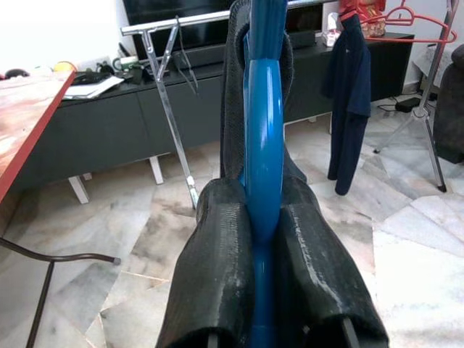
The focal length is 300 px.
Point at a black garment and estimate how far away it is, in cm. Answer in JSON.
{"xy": [346, 85], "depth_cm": 100.5}
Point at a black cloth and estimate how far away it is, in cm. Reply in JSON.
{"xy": [233, 135], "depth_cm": 11.7}
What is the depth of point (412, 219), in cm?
111.2
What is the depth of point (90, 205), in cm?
134.0
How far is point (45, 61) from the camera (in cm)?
130.1
